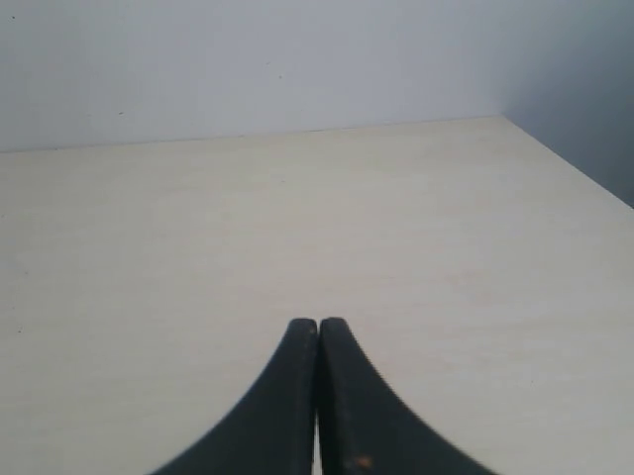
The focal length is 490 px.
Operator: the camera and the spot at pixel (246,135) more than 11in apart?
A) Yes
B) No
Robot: A
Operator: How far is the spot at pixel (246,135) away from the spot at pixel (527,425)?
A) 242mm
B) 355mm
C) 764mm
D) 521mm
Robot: D
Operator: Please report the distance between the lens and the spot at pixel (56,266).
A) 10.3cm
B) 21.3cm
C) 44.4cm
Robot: C
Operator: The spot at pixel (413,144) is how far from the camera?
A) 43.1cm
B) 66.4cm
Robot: B
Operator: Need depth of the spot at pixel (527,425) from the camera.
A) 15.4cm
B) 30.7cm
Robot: B
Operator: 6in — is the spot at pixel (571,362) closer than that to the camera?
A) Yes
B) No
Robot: B
